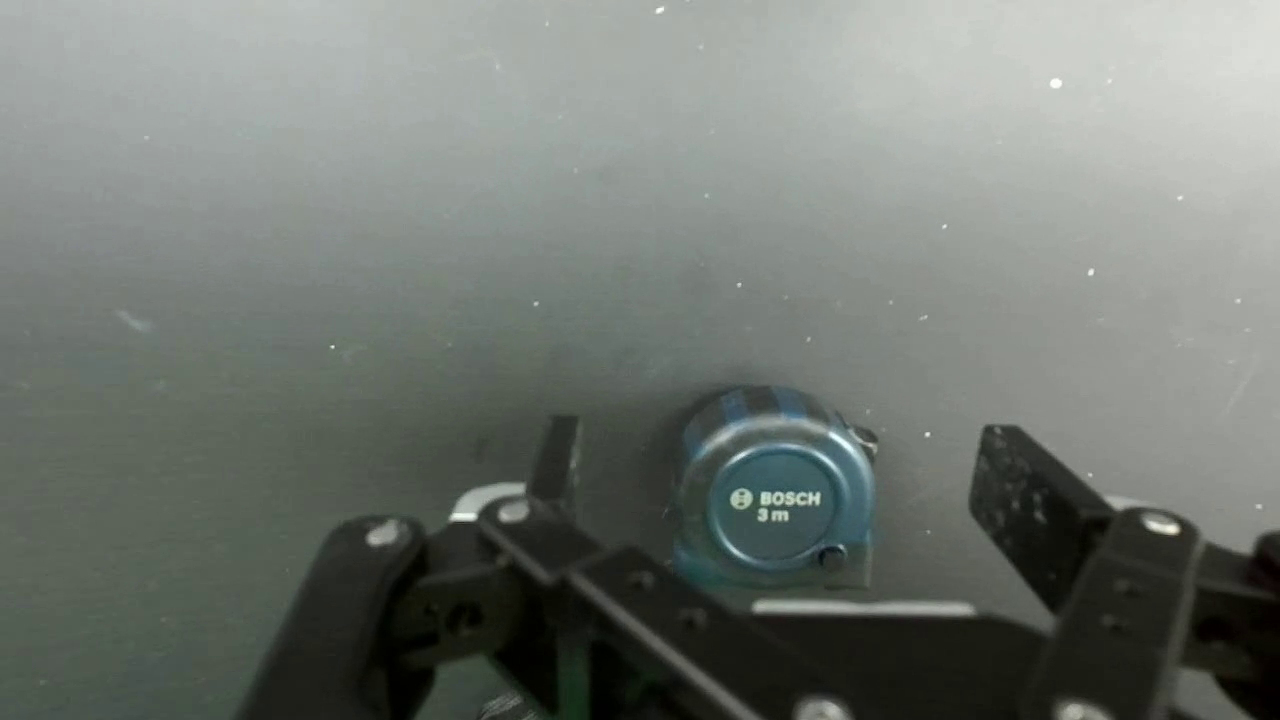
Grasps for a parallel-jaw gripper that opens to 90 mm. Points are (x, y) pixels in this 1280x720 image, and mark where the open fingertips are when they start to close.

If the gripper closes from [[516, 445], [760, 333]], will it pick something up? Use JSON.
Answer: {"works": false, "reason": "slips"}

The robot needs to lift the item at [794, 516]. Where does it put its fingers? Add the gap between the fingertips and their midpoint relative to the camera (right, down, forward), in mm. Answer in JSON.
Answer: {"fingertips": [[637, 528], [879, 426]], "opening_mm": 85, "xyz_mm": [37, 37, 240]}

